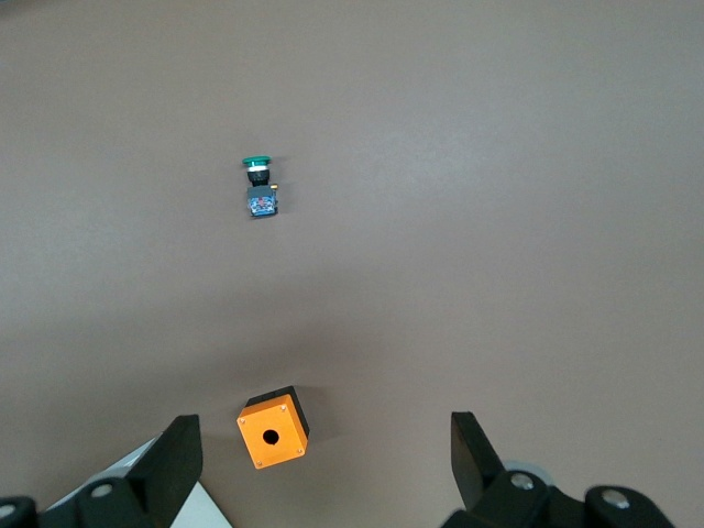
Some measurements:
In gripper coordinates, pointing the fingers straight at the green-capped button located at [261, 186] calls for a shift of 10.9 cm to the left and 11.8 cm up.
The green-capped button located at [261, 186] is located 44.8 cm from the end effector's fingertips.
